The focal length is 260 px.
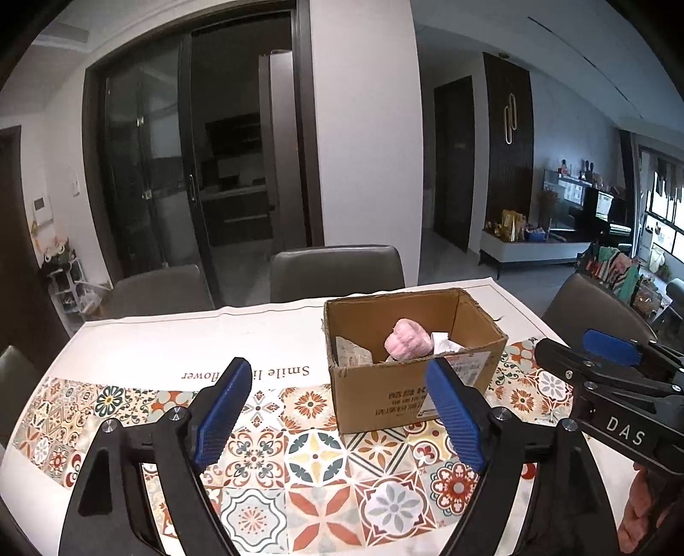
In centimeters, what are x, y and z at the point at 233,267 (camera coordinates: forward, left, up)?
(275.3, 117.0, 25.7)

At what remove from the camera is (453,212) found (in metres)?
2.988

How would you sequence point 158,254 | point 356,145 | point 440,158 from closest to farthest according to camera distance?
point 356,145
point 158,254
point 440,158

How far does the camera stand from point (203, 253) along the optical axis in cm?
150.1

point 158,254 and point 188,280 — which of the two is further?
point 158,254

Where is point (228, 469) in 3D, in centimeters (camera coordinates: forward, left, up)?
(29.3, 16.0, -25.9)

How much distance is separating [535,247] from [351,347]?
2.607 meters

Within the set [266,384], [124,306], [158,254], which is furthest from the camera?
[158,254]

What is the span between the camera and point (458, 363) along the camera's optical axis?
11.45 inches

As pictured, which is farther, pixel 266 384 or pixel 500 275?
pixel 500 275

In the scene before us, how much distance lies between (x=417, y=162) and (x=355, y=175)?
0.368m

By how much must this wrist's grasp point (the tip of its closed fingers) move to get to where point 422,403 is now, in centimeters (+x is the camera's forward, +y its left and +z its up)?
(19.5, -11.5, -11.9)

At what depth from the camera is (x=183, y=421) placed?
0.246 ft

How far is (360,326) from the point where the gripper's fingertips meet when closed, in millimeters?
298

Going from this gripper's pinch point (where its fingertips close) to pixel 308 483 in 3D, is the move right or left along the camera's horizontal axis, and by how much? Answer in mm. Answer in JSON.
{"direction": "left", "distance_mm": 41}

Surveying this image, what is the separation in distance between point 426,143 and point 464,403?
384.6 cm

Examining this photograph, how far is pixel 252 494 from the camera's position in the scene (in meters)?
0.262

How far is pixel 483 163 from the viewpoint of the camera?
213.9 cm

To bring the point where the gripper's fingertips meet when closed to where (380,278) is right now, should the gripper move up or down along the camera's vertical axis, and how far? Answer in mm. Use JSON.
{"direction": "up", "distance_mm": 69}

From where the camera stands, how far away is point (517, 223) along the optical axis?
2.016 metres

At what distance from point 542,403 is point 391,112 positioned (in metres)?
1.421

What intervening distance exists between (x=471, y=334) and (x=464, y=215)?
284.6 cm

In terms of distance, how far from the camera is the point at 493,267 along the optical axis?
240.8 cm

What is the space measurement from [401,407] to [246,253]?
311.7 centimetres

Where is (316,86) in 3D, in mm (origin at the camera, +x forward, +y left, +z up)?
(1049, 113, 1050)

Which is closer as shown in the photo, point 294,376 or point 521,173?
point 294,376

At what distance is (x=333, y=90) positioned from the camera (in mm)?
1067
